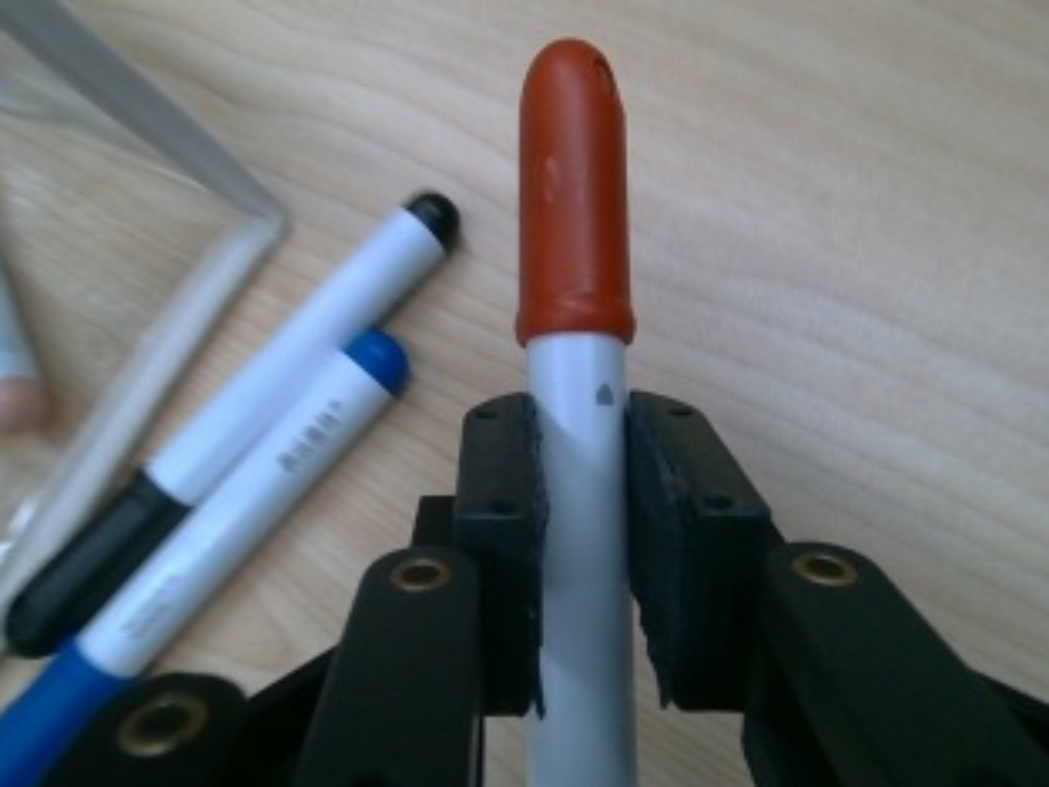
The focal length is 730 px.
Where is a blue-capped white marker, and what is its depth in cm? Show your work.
Pixel: (360, 376)
Edges: (153, 559), (202, 604)
Size in pixels = √((202 − 153)² + (604 − 559)²) = 67 px
Real size ≈ 1.4 cm
Depth = focal length × real size ÷ size in pixels = 730 × 1.4 ÷ 67 = 15.3 cm
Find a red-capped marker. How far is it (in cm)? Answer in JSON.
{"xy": [578, 316], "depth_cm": 9.7}
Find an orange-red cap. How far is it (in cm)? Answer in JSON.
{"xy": [571, 115], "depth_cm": 10.0}
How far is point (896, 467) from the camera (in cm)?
15.3
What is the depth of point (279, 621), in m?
0.160
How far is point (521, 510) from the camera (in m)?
0.076
